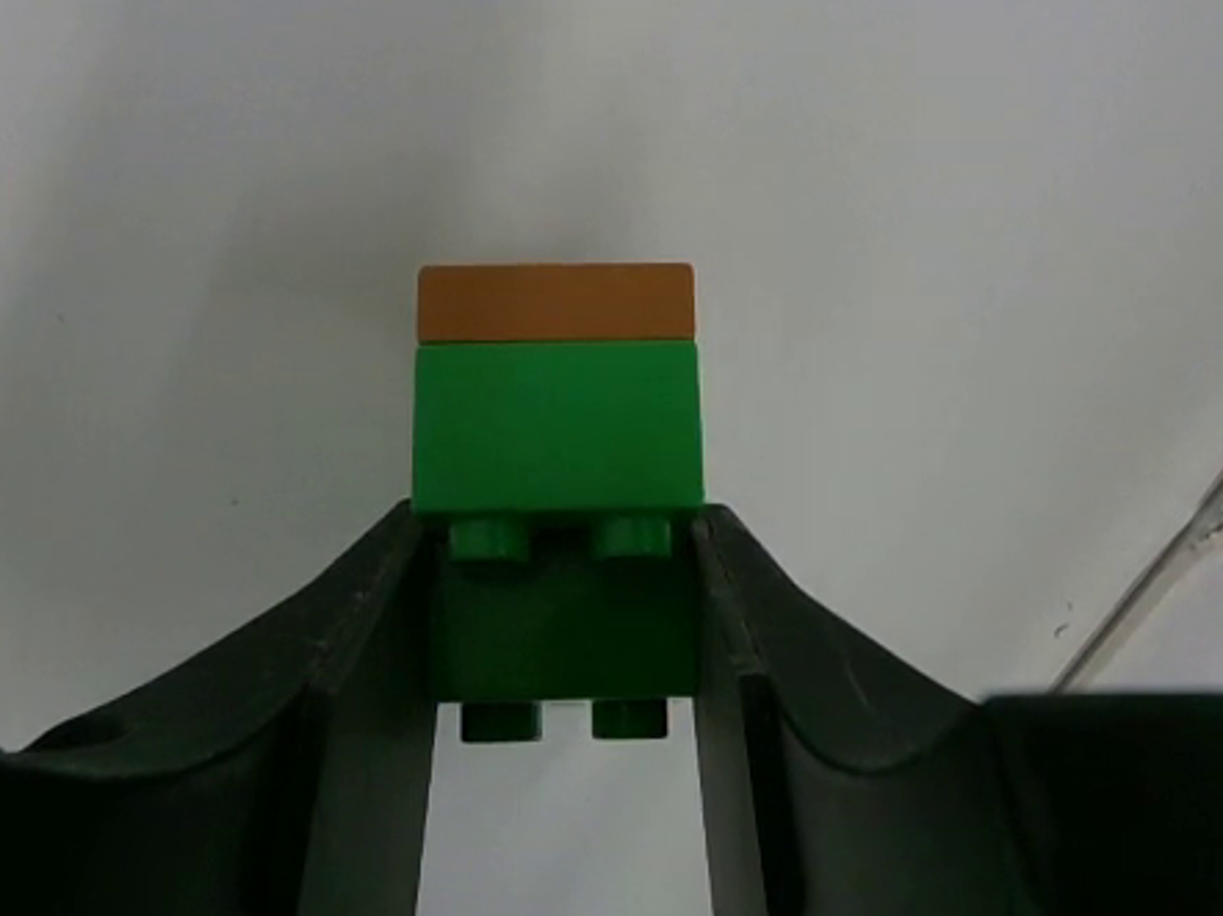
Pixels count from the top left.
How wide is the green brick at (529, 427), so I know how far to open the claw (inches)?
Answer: 0.8
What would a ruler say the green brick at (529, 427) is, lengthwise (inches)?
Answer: 1.3
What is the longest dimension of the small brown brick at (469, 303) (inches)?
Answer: 1.3
